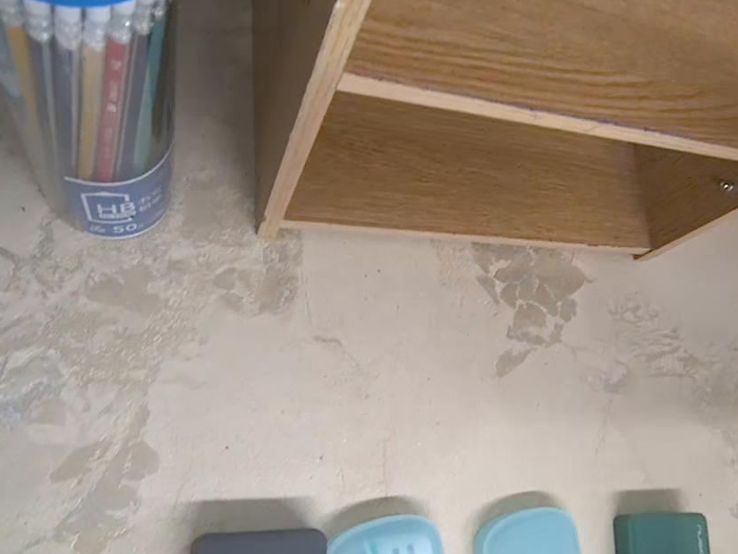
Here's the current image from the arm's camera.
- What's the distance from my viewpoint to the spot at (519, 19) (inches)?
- 11.1 in
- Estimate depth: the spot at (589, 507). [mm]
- 407 mm
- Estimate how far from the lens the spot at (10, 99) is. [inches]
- 10.9 in
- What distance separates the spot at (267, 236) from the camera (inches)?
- 15.6 in
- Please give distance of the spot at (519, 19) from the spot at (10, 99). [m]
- 0.219 m
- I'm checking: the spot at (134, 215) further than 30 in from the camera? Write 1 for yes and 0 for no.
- 0
